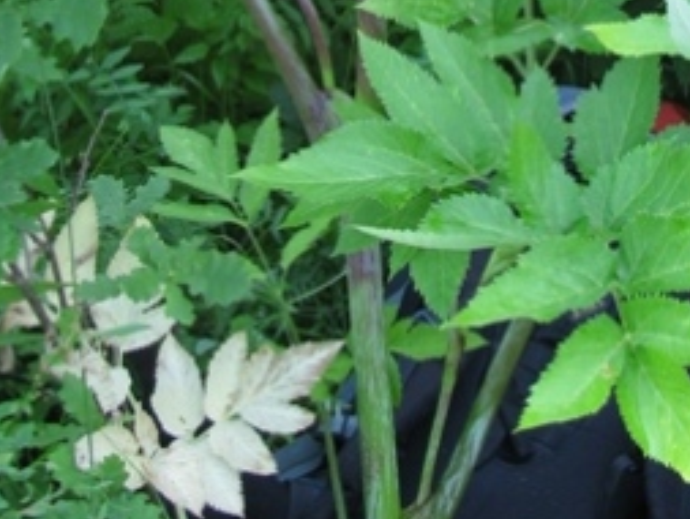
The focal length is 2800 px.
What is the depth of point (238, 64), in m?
2.040
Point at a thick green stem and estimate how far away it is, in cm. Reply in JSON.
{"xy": [372, 274], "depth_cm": 157.4}
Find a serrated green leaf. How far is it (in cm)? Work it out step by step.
Location: (361, 170)
Endpoints: (246, 176), (448, 162)
Apparent size = √((448 − 246)² + (176 − 162)²) = 202 px
Real size ≈ 10.2 cm
Depth = focal length × real size / apparent size = 2800 × 10.2 / 202 = 141.4 cm
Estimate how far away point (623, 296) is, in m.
1.329
